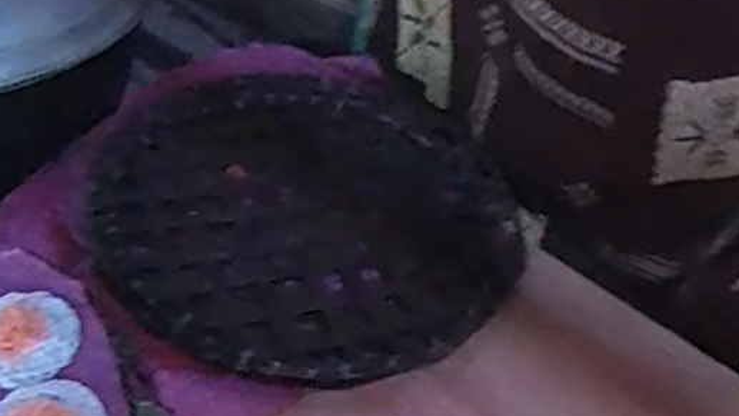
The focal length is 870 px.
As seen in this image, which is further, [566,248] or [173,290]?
[566,248]

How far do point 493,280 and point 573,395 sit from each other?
0.412 ft

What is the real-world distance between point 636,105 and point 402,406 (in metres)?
0.343

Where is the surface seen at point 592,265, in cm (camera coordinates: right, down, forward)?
(22.9, 6.0, 92.1)

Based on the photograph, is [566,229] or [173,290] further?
[566,229]

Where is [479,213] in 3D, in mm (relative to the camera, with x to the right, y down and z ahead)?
(108, 6, 874)

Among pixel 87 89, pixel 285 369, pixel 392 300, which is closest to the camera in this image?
pixel 285 369

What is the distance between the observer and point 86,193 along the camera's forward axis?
78.6cm

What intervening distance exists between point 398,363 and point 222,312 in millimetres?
152

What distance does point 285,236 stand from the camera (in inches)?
31.79

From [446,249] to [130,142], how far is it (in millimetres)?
331

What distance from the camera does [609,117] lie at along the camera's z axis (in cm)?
81.9

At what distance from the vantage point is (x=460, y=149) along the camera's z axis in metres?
0.954

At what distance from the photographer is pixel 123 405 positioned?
587mm

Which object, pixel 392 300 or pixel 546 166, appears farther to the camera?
pixel 546 166

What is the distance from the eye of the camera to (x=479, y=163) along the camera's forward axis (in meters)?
0.937

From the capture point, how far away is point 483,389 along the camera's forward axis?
0.727 metres

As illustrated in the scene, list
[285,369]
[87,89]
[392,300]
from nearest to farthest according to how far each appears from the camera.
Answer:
[285,369]
[392,300]
[87,89]

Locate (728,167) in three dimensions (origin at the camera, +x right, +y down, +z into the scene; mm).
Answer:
(301, -33, 762)

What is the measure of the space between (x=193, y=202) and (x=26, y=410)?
0.962 feet

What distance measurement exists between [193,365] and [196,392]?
21 mm

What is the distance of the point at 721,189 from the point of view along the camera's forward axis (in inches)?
30.64

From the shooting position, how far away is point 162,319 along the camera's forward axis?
685 mm
